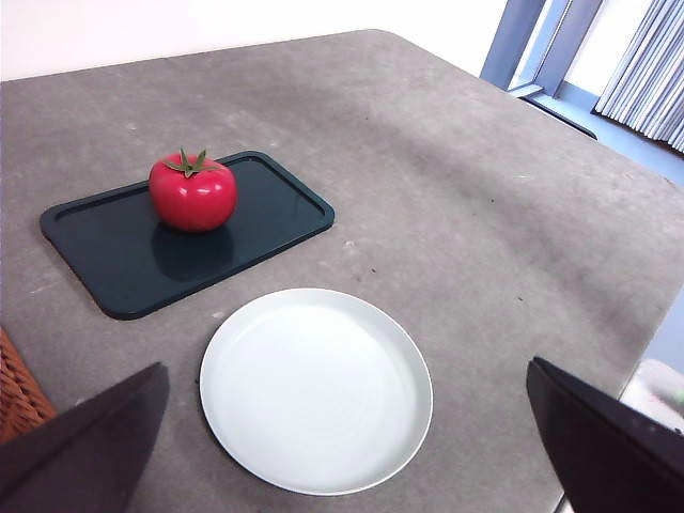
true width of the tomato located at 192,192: 82 millimetres
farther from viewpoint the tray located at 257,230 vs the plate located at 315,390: the tray
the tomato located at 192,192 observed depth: 462 millimetres
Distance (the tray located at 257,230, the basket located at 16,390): 282 millimetres
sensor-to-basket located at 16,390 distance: 285 millimetres
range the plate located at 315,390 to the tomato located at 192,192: 219 millimetres
